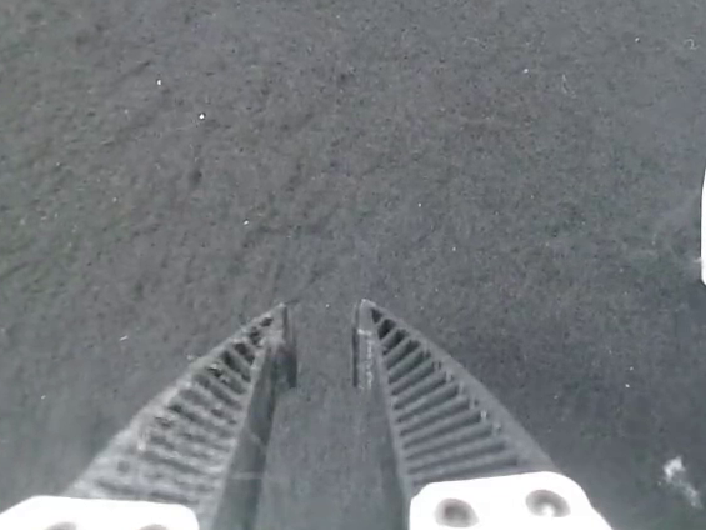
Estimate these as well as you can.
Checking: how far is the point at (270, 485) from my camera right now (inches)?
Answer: Approximately 6.5 in.
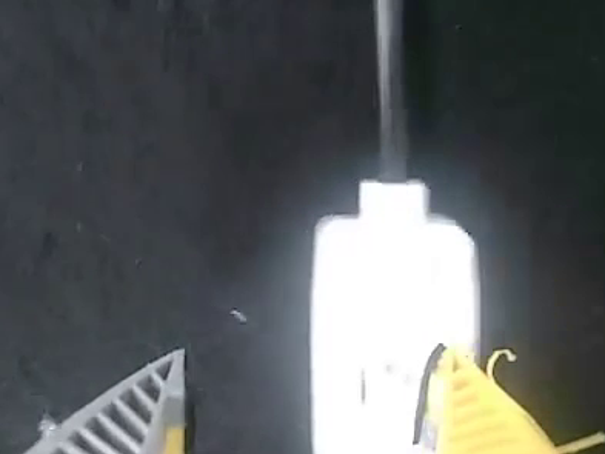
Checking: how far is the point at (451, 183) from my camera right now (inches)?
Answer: Approximately 5.7 in.
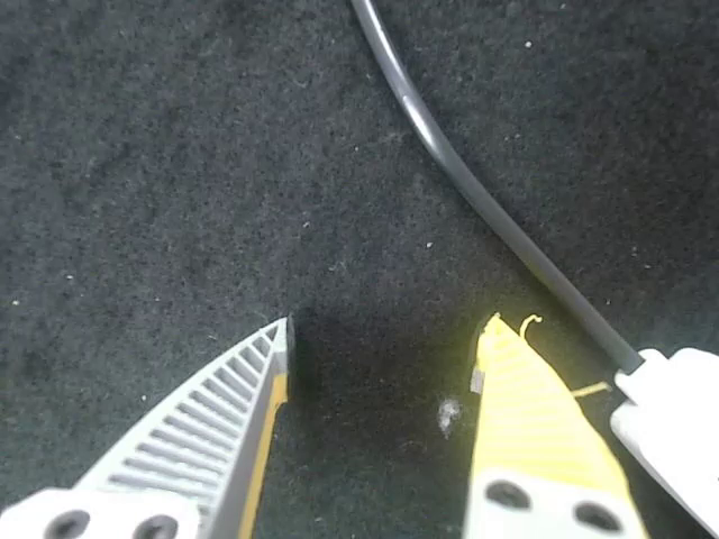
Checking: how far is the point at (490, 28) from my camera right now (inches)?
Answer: Approximately 4.6 in.
